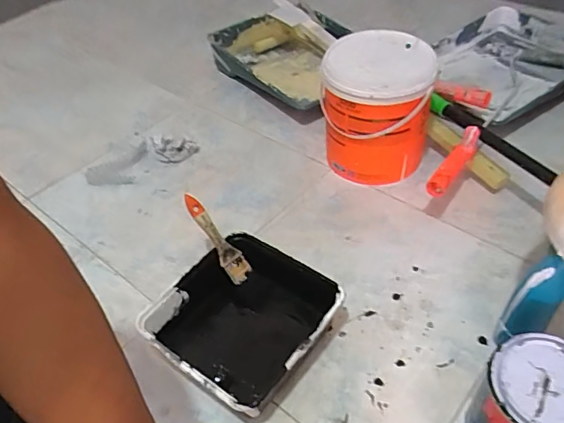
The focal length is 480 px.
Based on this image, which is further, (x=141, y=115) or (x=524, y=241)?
(x=141, y=115)

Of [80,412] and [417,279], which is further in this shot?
[417,279]

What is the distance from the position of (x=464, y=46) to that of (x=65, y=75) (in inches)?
36.97

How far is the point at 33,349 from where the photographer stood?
0.31 m

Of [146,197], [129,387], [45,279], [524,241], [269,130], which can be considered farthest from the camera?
[269,130]

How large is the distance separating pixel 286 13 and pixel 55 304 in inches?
36.32

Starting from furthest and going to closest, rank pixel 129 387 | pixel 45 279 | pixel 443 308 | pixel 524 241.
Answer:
pixel 524 241, pixel 443 308, pixel 129 387, pixel 45 279

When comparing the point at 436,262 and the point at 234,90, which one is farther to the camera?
the point at 234,90

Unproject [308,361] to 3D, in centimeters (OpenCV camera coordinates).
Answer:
(3.4, 19.1, 60.1)

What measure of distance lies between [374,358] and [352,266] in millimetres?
151

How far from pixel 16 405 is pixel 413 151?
64.0 cm

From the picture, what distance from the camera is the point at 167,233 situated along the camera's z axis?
0.79 m

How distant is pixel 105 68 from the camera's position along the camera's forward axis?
3.942 ft

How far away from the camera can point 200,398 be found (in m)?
0.58

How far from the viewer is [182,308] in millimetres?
642

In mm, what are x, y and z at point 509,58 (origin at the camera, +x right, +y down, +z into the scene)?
(495, -334, 1025)

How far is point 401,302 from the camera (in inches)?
25.61

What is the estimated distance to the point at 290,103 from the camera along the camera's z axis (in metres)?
0.96

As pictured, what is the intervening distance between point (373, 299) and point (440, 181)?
0.662 ft

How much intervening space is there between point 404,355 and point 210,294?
0.885 ft

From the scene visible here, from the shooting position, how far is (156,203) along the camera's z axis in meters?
0.83

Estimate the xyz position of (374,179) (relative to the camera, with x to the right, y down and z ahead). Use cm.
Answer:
(15.8, -5.4, 80.4)

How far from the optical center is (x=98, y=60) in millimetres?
1238
